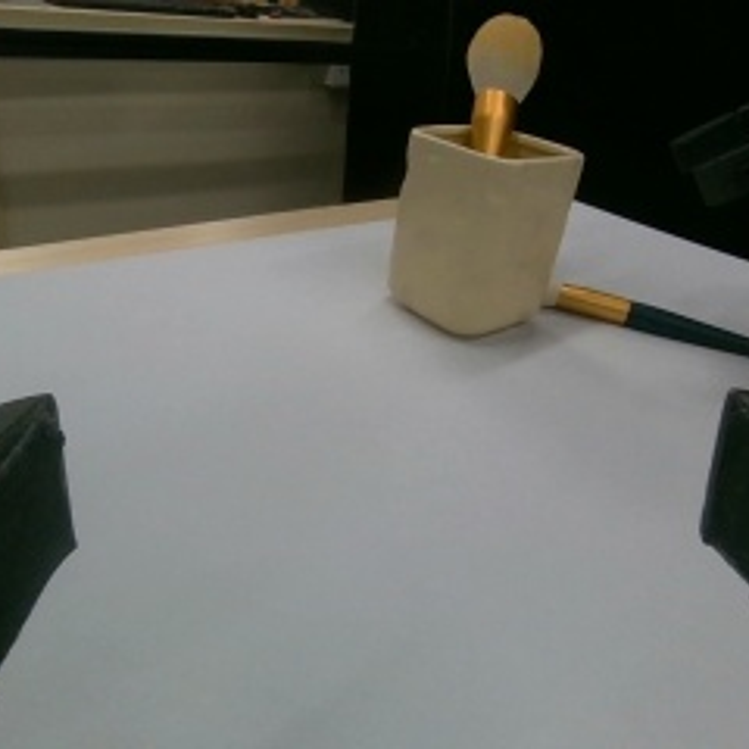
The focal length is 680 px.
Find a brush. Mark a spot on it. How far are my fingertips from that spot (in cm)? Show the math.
Where the fingertips would meet: pixel (376, 420), depth: about 11.4 cm
Brush: pixel (504, 54), depth: about 38.3 cm
Forward = object depth - fingertip depth = 38.3 - 11.4 = 26.9 cm
Right of the fingertips: about 9.5 cm
Down from the fingertips: about -19.0 cm
Total distance = sqrt(forward^2 + right^2 + down^2) = sqrt(26.9^2 + 9.5^2 + (-19.0)^2) = 34.3 cm
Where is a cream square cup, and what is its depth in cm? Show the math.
Location: (485, 204)
Edge pixels: (463, 336), (494, 158)
Size in the image = sqrt((494 - 463)^2 + (336 - 158)^2) = 181 px
Physical size: about 10.3 cm
Depth = focal length * physical size / size in the image = 680 * 10.3 / 181 = 38.7 cm
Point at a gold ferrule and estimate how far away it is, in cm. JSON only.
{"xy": [494, 101], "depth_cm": 38.8}
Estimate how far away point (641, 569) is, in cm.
25.7
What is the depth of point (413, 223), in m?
0.403
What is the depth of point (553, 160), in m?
0.368
